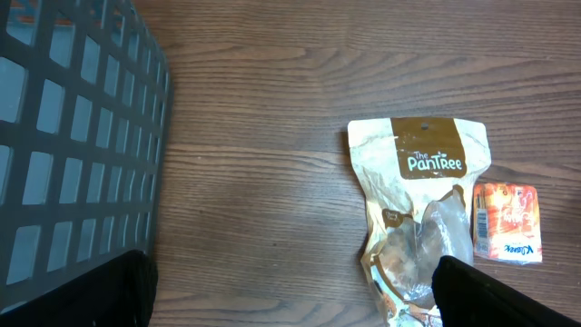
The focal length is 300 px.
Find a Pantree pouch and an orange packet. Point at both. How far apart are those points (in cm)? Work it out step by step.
Pantree pouch: pixel (420, 157), depth ≈ 28.1 cm
Orange packet: pixel (507, 218), depth ≈ 29.0 cm
Gap across the image ≈ 10.9 cm
Depth gap = 29.0 - 28.1 = 0.9 cm
Distance = √(gap across the image² + depth gap²) = √(10.9² + 0.9²) = 10.9 cm
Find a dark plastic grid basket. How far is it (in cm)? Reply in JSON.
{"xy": [87, 90], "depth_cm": 17.6}
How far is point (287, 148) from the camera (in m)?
0.333
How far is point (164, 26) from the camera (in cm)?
35.5
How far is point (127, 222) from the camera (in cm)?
25.0
